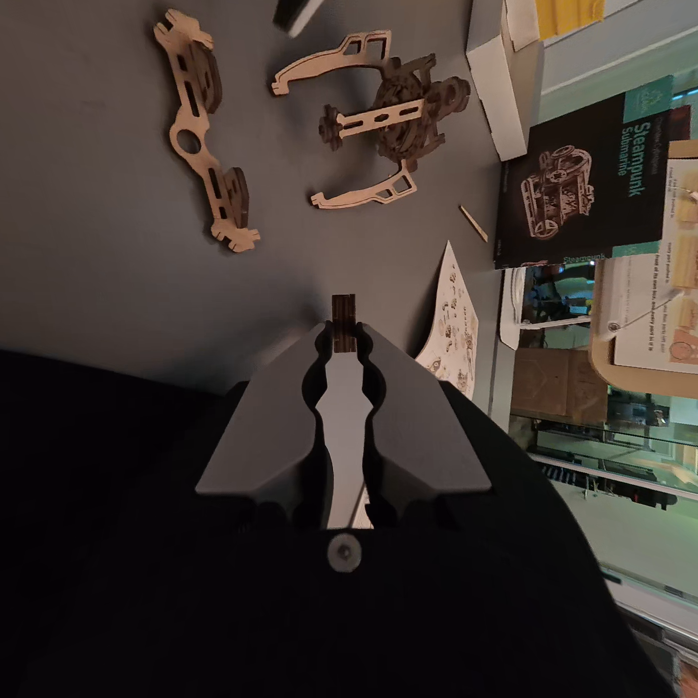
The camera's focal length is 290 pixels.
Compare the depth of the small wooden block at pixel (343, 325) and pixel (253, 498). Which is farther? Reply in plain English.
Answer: For the small wooden block at pixel (343, 325) versus pixel (253, 498), the deeper object is the small wooden block at pixel (343, 325).
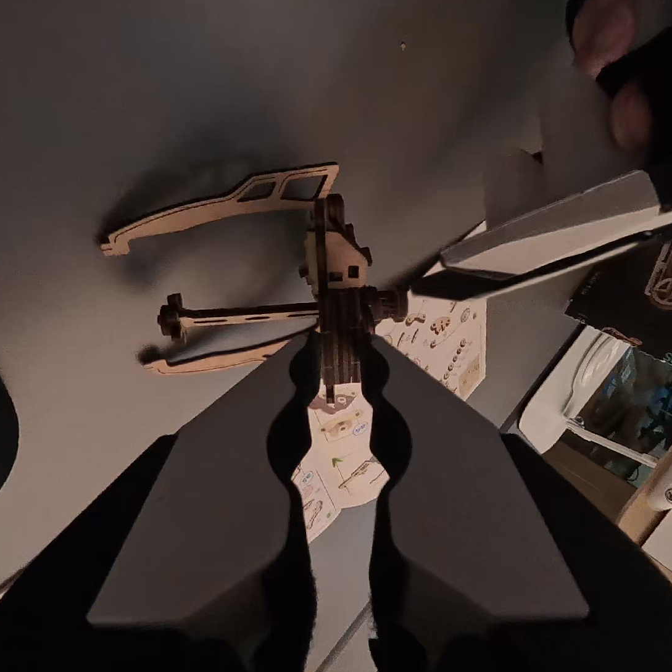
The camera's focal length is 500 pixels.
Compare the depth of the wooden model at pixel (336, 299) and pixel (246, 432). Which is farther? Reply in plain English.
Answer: For the wooden model at pixel (336, 299) versus pixel (246, 432), the deeper object is the wooden model at pixel (336, 299).
